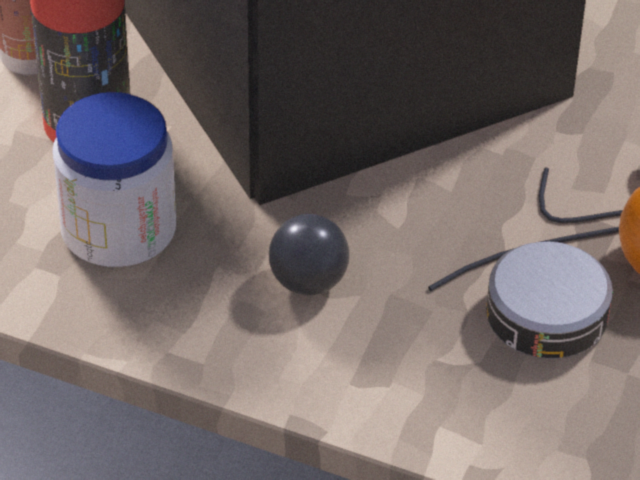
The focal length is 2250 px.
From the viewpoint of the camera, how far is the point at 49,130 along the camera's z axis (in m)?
1.678

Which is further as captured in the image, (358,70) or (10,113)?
(10,113)

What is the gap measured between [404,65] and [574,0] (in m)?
0.141

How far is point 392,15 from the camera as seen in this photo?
5.151 feet

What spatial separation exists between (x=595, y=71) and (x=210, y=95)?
310 mm

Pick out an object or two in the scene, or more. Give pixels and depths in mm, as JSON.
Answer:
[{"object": "ball", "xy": [309, 254], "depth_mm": 1541}, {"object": "jar", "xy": [115, 179], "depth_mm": 1531}]

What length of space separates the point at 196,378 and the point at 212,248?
0.121 metres

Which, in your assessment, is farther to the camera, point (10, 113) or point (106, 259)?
point (10, 113)

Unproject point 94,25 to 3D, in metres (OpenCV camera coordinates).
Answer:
(-0.159, -0.152, 1.590)

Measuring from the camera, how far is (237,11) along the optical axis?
1.534 metres

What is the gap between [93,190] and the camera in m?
1.536

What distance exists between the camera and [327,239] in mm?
1546

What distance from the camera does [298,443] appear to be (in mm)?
1501

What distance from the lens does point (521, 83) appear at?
1.686 metres

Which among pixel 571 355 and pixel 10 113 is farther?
pixel 10 113

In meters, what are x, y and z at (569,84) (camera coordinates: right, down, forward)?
(0.190, -0.118, 1.714)

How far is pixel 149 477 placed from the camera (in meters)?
2.247

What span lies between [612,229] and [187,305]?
313 millimetres
